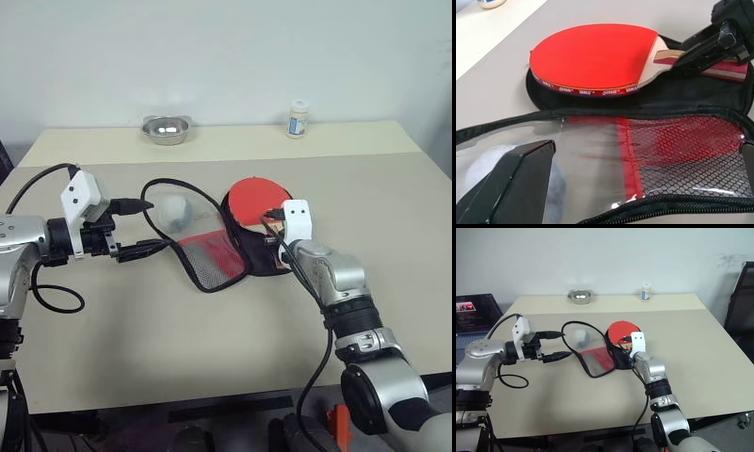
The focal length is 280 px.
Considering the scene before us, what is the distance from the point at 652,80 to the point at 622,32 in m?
0.09

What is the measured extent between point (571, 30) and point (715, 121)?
24.2cm

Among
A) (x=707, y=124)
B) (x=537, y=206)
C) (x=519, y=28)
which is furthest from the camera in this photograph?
(x=519, y=28)

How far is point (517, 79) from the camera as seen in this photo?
0.38 metres

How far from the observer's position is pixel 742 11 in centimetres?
24.1

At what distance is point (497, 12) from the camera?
0.58m

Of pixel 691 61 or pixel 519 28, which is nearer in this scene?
pixel 691 61

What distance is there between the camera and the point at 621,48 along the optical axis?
34.2 centimetres

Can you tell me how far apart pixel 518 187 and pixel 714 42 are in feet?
0.79

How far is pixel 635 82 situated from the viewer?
293mm

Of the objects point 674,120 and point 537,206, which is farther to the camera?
point 674,120

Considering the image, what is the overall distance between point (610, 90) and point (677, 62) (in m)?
0.08

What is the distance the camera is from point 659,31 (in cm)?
39.8

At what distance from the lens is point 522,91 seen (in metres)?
0.35

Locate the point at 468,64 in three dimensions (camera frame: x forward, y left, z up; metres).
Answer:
(0.449, 0.209, 0.073)

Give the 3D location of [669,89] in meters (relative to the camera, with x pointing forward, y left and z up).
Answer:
(0.307, -0.071, 0.025)

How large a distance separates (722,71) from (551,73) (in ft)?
0.61

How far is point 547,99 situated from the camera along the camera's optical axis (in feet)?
1.07

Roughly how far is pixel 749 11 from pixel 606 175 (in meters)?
0.19

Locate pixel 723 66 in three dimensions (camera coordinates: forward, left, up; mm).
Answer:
(290, -125, 48)

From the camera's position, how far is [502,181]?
0.226 feet

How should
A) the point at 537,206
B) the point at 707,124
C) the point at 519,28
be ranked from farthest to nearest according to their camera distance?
the point at 519,28 > the point at 707,124 > the point at 537,206

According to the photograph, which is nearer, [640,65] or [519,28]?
[640,65]
